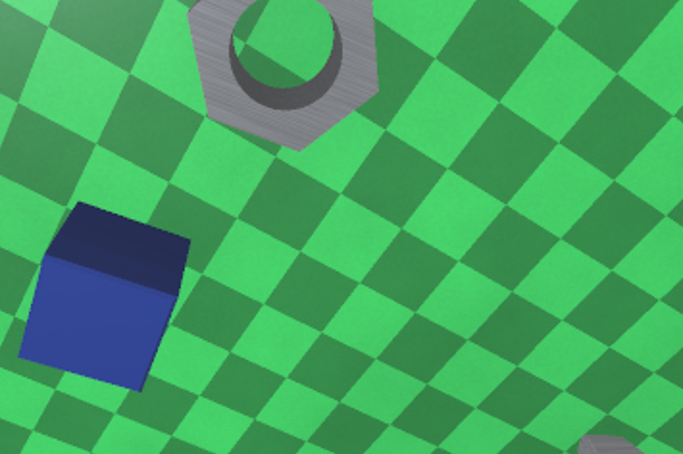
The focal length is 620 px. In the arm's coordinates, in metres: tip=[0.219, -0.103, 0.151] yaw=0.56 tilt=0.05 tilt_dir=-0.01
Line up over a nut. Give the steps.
Nut: pixel (310, 99)
Going straight down, the gripper lands at: (279, 268)
Error right in the image: about 0.006 m
Error up in the image: about 0.045 m
Image right, in the arm's axes = (cos(yaw), sin(yaw)) = (cos(0.56), sin(0.56)) = (0.847, 0.531)
Image up, in the arm's axes = (-sin(yaw), cos(yaw)) = (-0.531, 0.847)
Move = error right * image right + error up * image up = 0.006 * (0.847, 0.531) + 0.045 * (-0.531, 0.847) = (-0.019, 0.041) m
Goal = tip + move = (0.219, -0.103) + (-0.019, 0.041) = (0.200, -0.062) m
Length of the move = sqrt((-0.019)^2 + 0.041^2) = 0.045 m
Lined up before the move (within 0.02 m)? 0.045 >= 0.02, so no
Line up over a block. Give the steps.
Block: pixel (104, 297)
Going straight down, the gripper lands at: (279, 268)
Error right in the image: about -0.035 m
Error up in the image: about 0.009 m, after correcting for the viewing angle (in raw pixels, the point is below the landing spot)
Image right, in the arm's axes = (cos(yaw), sin(yaw)) = (cos(0.56), sin(0.56)) = (0.847, 0.531)
Image up, in the arm's axes = (-sin(yaw), cos(yaw)) = (-0.531, 0.847)
Move = error right * image right + error up * image up = -0.035 * (0.847, 0.531) + 0.009 * (-0.531, 0.847) = (-0.034, -0.011) m
Goal = tip + move = (0.219, -0.103) + (-0.034, -0.011) = (0.185, -0.114) m
Length of the move = sqrt((-0.034)^2 + (-0.011)^2) = 0.036 m
Lined up before the move (within 0.02 m)? 0.036 >= 0.02, so no
